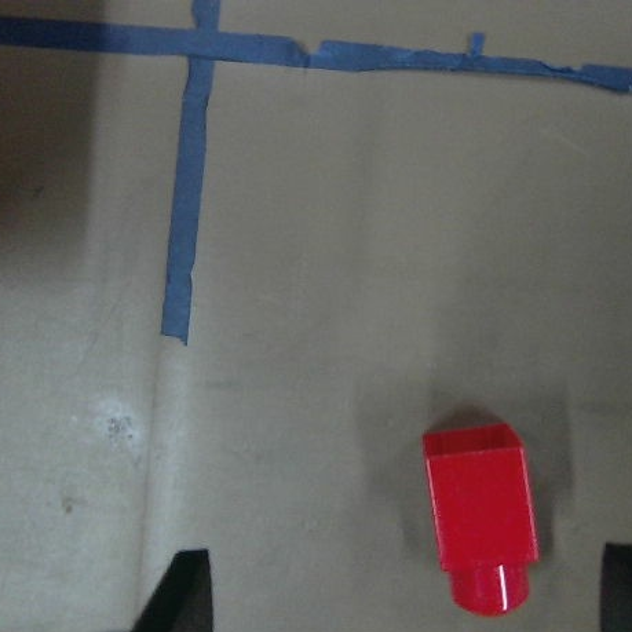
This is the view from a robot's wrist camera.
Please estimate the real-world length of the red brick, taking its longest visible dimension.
It's about 5.9 centimetres long.
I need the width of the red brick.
It's about 3.0 centimetres across.
